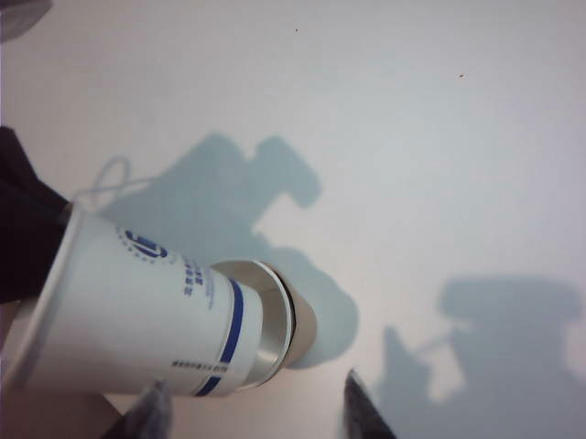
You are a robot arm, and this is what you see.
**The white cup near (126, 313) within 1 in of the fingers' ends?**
no

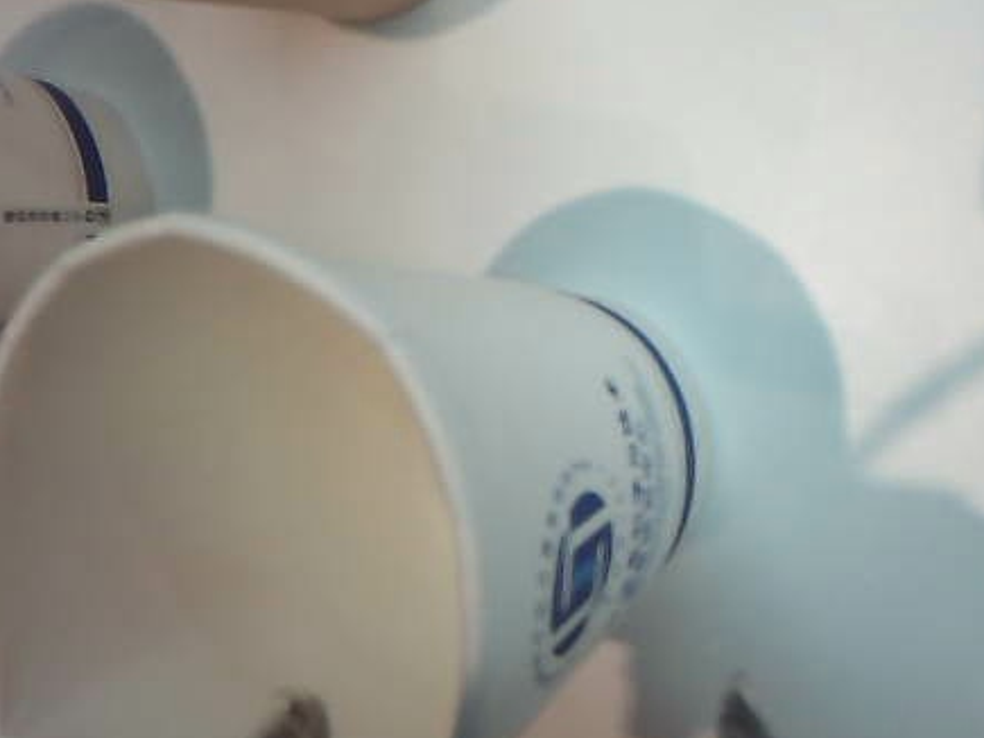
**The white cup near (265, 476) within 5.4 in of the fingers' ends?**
yes

